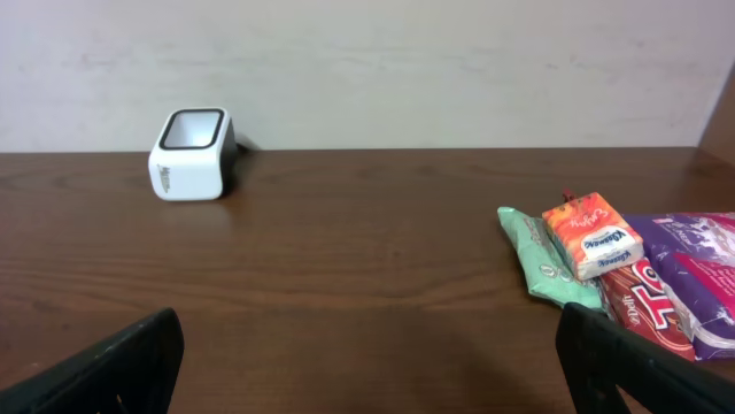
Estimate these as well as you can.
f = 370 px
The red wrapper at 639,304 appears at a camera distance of twenty-eight centimetres.
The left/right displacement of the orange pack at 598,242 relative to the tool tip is nineteen centimetres right.
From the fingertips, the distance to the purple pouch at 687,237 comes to thirty-five centimetres.
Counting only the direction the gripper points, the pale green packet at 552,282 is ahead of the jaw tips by nineteen centimetres.
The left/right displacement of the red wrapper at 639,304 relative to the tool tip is twenty-one centimetres right.
